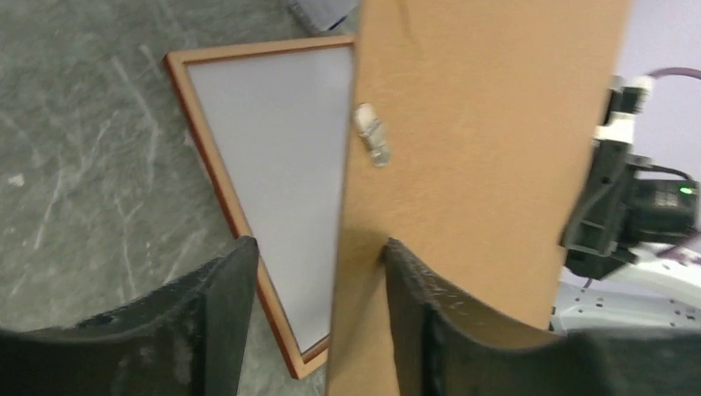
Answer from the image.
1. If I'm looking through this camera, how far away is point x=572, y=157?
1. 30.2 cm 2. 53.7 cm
1.
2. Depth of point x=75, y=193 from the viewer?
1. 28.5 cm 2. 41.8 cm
2.
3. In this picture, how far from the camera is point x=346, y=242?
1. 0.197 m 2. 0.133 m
2.
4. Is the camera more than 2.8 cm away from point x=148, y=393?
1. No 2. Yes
2.
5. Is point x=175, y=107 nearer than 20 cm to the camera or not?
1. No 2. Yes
1.
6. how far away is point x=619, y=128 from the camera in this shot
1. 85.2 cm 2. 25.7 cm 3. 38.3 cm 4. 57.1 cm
3.
